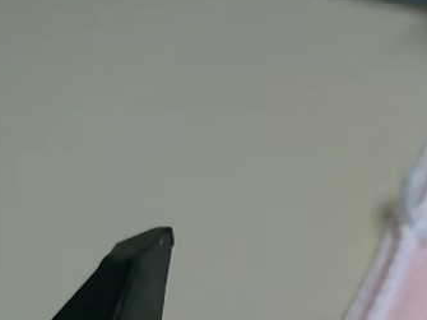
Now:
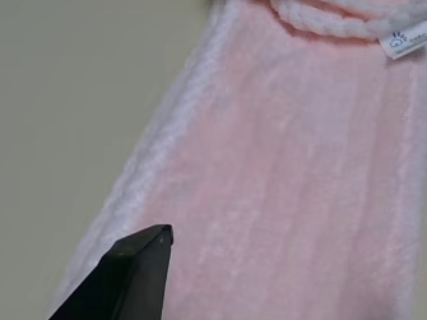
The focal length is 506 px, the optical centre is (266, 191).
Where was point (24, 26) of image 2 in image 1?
[279, 162]
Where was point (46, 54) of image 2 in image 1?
[295, 190]
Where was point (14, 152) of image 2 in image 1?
[273, 273]
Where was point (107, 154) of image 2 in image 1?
[340, 288]
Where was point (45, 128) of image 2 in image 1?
[294, 256]
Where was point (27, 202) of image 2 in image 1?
[282, 316]
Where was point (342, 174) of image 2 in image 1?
out of view
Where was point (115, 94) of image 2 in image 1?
[346, 235]
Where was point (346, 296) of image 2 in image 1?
out of view
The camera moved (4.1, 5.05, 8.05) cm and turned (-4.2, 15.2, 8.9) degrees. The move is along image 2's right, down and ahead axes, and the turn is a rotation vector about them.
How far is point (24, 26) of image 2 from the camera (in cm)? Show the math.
Match in image 1: (279, 162)
Lens distortion: small
With the camera's turn undone = (279, 162) rotated by (4.2, -15.2, -8.9) degrees = (135, 132)
Parallax in x = 135 − 24 = 111 px
Pixels from centre = 135 − 266 = -131 px
Depth = (focal length × move right − pixels from centre × move ahead) ÷ parallax = (506 × 4.1 − (-131) × 8.05) ÷ 111 = (2074.6 − (-1054.55)) ÷ 111 = 3129.15 ÷ 111 = 28.2 cm
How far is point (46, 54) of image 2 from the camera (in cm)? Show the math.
Match in image 1: (295, 190)
Lens distortion: small
With the camera's turn undone = (295, 190) rotated by (4.2, -15.2, -8.9) degrees = (156, 158)
Parallax in x = 156 − 46 = 110 px
Pixels from centre = 156 − 266 = -110 px
Depth = (focal length × move right − pixels from centre × move ahead) ÷ parallax = (506 × 4.1 − (-110) × 8.05) ÷ 110 = (2074.6 − (-885.5)) ÷ 110 = 2960.1 ÷ 110 = 26.9 cm
